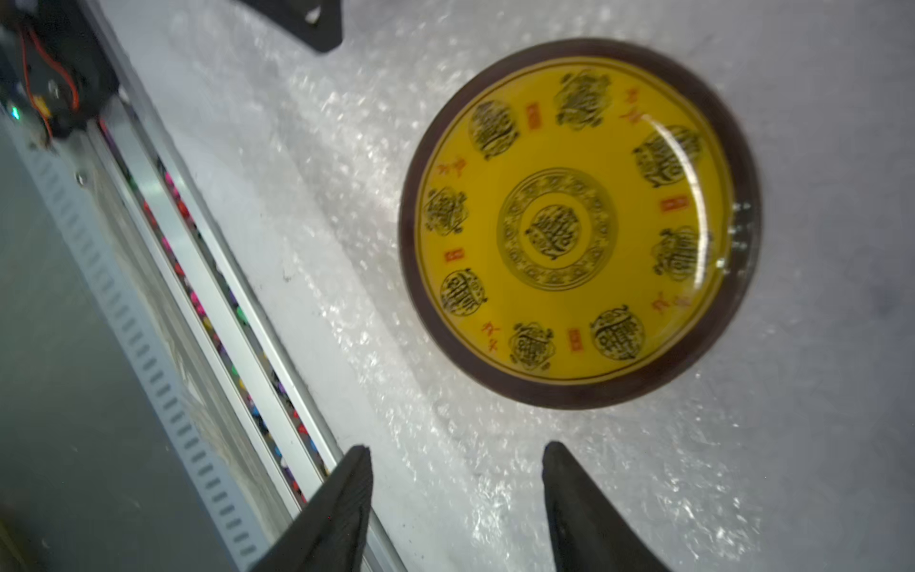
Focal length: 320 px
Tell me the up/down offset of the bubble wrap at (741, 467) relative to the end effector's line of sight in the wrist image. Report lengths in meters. Down by 0.055 m
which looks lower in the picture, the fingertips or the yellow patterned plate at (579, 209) The fingertips
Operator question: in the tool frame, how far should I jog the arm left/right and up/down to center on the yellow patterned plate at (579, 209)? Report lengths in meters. Right by 0.061 m, then up by 0.048 m
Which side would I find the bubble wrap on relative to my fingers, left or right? Right
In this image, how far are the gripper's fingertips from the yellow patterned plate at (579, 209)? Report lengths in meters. About 0.121 m
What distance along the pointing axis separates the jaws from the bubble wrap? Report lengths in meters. About 0.039 m
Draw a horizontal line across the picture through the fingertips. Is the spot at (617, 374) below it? No
